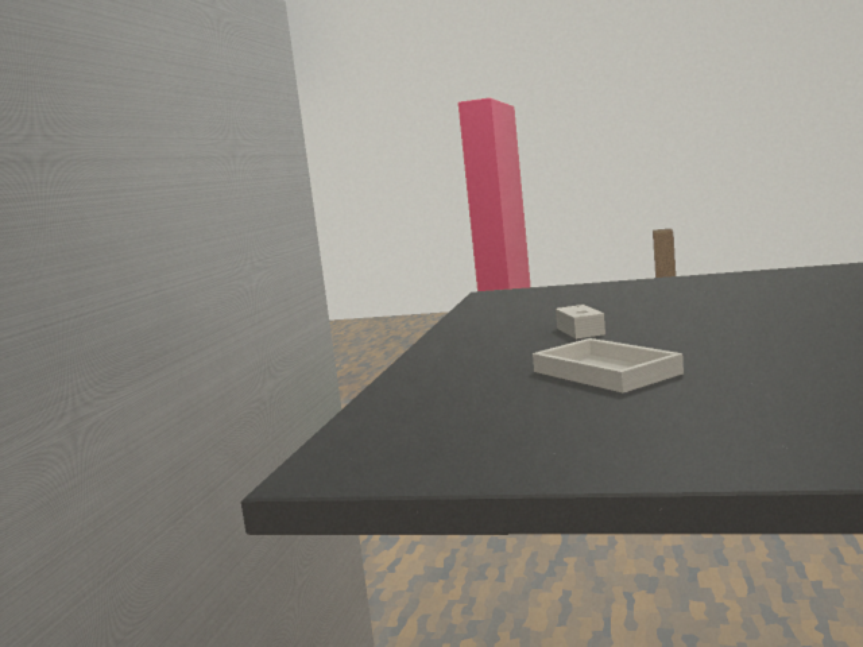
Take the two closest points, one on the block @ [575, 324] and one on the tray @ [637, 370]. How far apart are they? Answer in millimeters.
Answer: 97 millimetres
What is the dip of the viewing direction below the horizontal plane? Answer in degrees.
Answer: 10 degrees
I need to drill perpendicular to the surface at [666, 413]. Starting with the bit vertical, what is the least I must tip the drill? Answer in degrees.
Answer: 0 degrees
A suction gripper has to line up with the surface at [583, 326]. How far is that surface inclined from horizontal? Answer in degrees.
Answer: 90 degrees
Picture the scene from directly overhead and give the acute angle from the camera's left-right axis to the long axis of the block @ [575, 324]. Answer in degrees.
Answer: 81 degrees
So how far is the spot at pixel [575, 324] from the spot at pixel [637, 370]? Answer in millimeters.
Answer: 245 millimetres
